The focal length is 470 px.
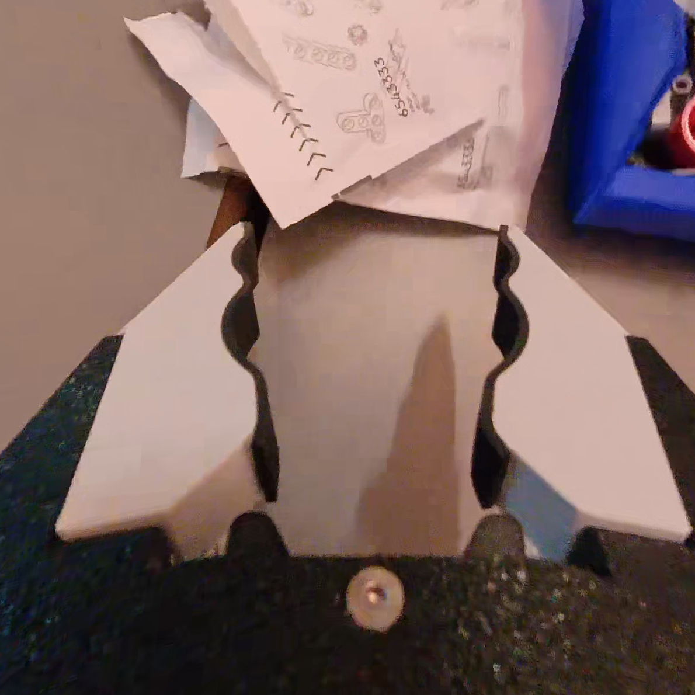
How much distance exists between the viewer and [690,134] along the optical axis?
16.2 centimetres

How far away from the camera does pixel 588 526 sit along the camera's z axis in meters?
0.063

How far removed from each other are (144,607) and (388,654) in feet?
0.084

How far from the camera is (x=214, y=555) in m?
0.077

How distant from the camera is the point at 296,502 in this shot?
7.99 inches

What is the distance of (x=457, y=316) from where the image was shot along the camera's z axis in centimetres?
20.7

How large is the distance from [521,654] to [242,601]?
29mm

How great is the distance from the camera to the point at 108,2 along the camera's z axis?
0.208 meters

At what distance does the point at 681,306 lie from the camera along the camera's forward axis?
7.92 inches

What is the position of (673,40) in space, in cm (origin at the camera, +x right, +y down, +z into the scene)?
(8.8, -8.3, 10.8)

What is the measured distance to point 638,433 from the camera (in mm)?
73

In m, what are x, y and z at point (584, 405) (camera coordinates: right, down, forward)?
(0.039, 0.008, 0.077)

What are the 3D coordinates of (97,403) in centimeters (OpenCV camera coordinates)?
(-4.0, 0.8, 8.2)

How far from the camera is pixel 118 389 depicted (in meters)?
0.084
